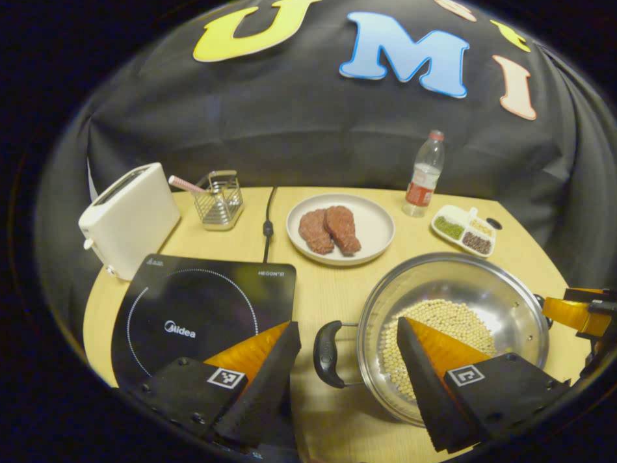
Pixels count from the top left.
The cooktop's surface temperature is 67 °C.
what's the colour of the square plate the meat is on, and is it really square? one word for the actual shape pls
Round
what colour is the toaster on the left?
white
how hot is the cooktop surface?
The cooktop surface is at 67 °C.
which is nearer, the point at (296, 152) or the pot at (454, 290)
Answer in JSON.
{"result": "pot at (454, 290)"}
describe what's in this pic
A gripper's fingers reach over a wooden table holding a black Midea cooktop, a steel pot of pale round beans or beads, a plate of meat-like pieces, a toaster, a wire basket, a bottle and a small divided dish, with a black cloth and colourful letters behind.
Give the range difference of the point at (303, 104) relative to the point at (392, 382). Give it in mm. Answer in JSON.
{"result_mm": 255}
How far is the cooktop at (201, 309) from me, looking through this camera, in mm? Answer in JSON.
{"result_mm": 226}
